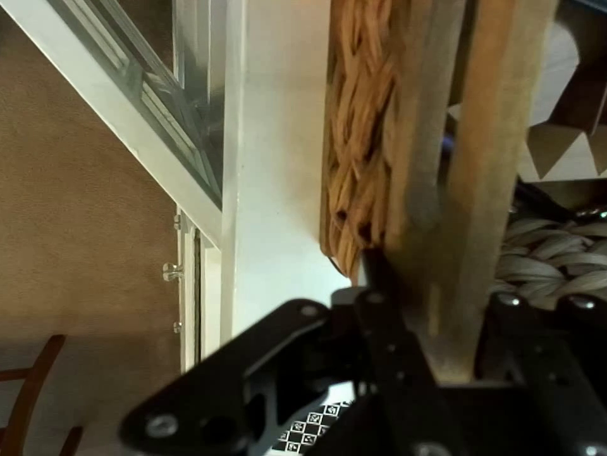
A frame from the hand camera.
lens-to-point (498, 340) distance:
10.3 cm.
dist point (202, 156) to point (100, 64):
26.7 cm.
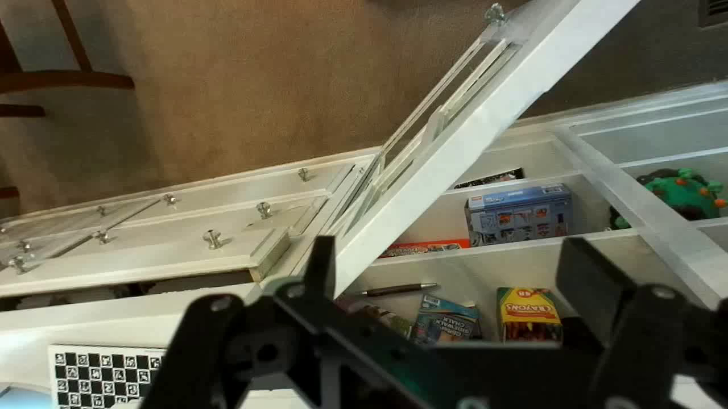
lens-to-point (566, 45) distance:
26.7 cm.
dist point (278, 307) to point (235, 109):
135.0 cm.
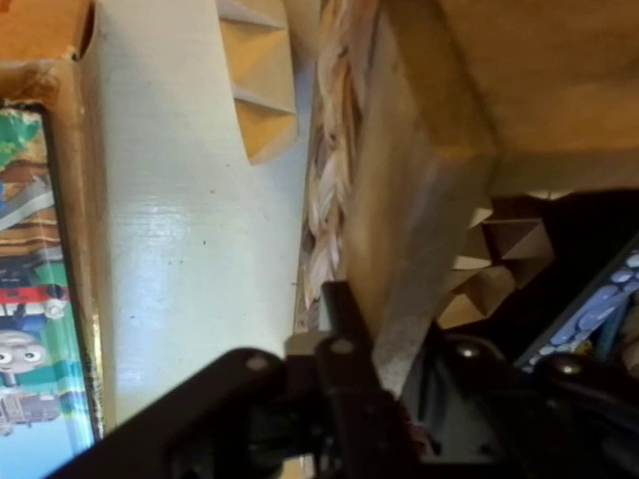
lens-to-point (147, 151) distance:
25.9 cm.
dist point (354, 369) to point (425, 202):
4.0 cm.
